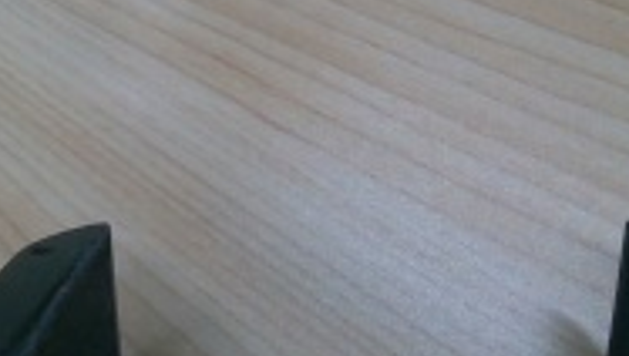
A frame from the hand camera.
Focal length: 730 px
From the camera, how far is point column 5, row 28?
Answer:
About 140 millimetres.
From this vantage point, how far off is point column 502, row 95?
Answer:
About 132 millimetres.
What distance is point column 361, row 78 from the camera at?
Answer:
About 134 millimetres.
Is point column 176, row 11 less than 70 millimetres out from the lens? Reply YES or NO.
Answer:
NO.
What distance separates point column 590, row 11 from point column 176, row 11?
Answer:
About 80 millimetres.
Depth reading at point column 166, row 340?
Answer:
About 107 millimetres.
